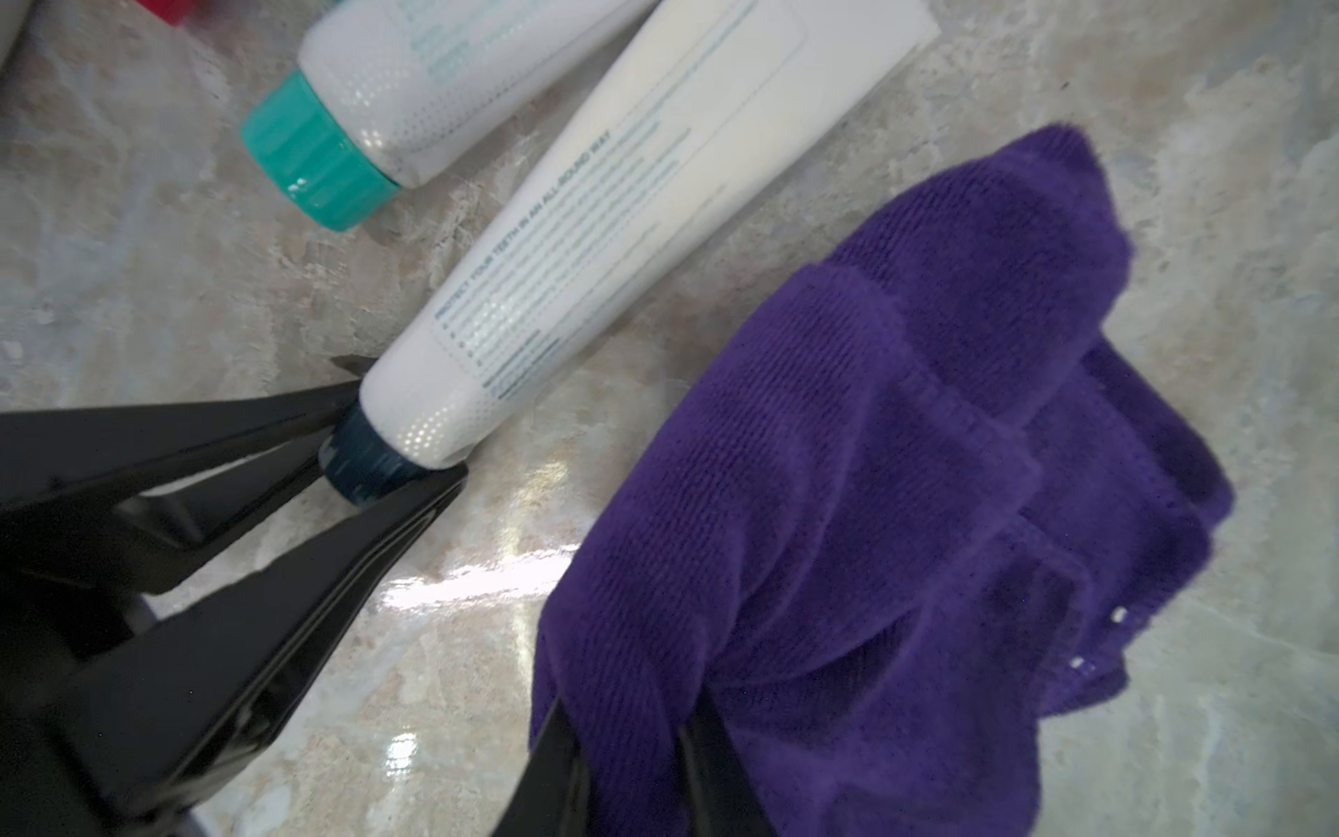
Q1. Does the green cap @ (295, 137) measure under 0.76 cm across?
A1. No.

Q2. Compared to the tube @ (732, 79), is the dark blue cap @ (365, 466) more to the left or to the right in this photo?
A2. left

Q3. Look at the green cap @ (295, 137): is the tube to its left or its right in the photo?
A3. right

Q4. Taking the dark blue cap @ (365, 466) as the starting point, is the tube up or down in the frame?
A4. up

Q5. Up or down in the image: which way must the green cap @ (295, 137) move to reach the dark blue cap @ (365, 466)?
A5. down

